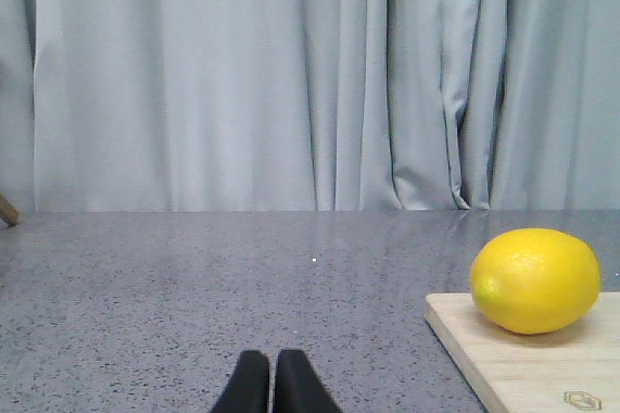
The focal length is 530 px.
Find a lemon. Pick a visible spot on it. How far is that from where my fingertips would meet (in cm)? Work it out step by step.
Where the fingertips would meet: pixel (271, 388), depth ≈ 11.6 cm
Lemon: pixel (534, 276), depth ≈ 31.1 cm
Ahead = object depth - fingertip depth = 31.1 - 11.6 = 19.5 cm
Right of the fingertips ≈ 15.1 cm
Down from the fingertips ≈ -1.0 cm
Straight-line distance = √(ahead² + right² + down²) = √(19.5² + 15.1² + (-1.0)²) = 24.7 cm
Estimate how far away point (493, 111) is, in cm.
68.0
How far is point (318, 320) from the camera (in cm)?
40.3
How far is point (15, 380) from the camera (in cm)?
32.7
